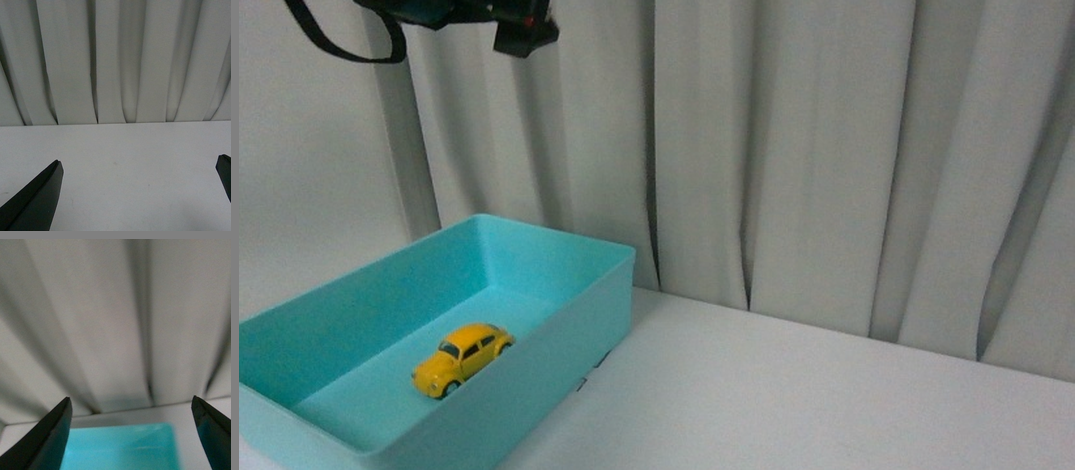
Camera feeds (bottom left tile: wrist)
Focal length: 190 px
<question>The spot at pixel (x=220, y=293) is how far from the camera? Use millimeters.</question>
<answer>209 millimetres</answer>
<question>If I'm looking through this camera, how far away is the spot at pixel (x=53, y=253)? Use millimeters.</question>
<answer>176 millimetres</answer>
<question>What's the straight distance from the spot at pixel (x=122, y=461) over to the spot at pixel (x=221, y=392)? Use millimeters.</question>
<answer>251 millimetres</answer>
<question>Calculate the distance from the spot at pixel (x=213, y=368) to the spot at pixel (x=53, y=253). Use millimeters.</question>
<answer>305 millimetres</answer>
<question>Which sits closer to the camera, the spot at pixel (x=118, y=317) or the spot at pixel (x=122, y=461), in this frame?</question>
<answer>the spot at pixel (x=118, y=317)</answer>
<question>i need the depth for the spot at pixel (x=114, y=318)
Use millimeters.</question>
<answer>224 millimetres</answer>
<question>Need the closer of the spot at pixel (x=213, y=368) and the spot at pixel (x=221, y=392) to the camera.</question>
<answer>the spot at pixel (x=213, y=368)</answer>
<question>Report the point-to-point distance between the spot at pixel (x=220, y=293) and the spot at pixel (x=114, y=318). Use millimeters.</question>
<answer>117 millimetres</answer>
